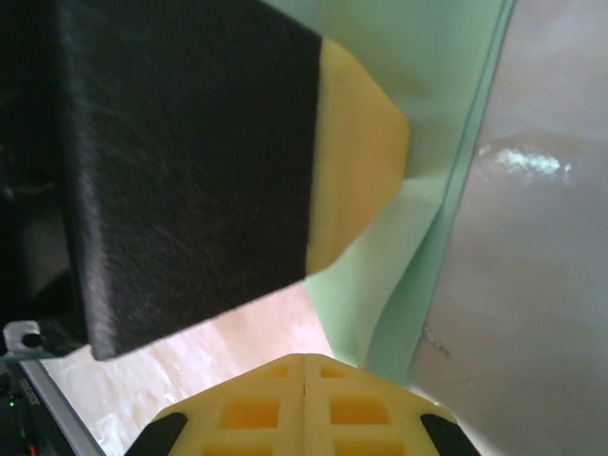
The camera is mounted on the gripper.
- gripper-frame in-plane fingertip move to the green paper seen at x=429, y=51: Right 1.1 in, then up 2.9 in
